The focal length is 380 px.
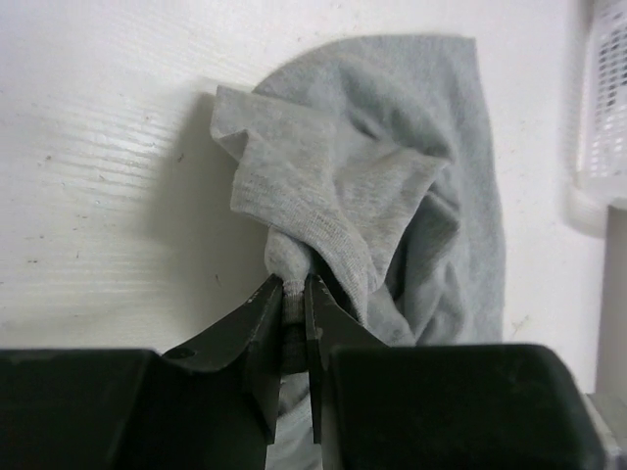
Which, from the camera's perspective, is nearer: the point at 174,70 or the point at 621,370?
the point at 174,70

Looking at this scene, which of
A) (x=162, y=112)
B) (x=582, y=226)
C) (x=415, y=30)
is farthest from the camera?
(x=582, y=226)

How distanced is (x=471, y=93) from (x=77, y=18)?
0.991ft

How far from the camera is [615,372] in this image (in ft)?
2.08

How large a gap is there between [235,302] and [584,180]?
53.4 centimetres

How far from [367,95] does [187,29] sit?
0.11 m

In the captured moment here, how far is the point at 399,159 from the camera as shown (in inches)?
9.43

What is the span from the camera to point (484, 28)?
358 mm

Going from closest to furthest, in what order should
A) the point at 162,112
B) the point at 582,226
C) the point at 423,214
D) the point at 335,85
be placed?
1. the point at 162,112
2. the point at 335,85
3. the point at 423,214
4. the point at 582,226

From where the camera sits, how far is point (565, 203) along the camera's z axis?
1.652ft

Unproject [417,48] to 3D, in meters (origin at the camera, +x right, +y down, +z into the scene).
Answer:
(0.086, -0.148, 0.292)

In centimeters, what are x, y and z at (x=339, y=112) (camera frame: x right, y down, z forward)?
(2.1, -8.0, 23.7)

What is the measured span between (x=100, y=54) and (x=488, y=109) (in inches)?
13.34

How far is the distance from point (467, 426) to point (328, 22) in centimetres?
26.2

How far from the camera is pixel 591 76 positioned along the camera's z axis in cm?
52.1

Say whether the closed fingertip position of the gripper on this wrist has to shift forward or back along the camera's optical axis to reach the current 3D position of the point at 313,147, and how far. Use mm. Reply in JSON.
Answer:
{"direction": "forward", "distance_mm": 49}

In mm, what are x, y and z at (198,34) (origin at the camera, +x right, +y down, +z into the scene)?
(-54, -104, 190)

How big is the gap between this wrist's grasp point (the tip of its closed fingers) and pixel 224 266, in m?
0.07

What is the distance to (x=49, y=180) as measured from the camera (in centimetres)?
15.5

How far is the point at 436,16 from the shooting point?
0.31 m

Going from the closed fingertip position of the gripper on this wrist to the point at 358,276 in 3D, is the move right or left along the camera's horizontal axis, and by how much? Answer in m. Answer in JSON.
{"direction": "right", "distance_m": 0.025}

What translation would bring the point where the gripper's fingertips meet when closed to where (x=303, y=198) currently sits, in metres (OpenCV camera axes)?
(0.004, -0.034, 0.005)

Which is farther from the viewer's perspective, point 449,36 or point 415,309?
point 449,36

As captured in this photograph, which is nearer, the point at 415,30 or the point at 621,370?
the point at 415,30

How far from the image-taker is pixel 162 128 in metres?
0.18

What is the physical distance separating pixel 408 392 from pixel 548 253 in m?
0.53

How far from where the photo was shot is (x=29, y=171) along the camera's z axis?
151mm
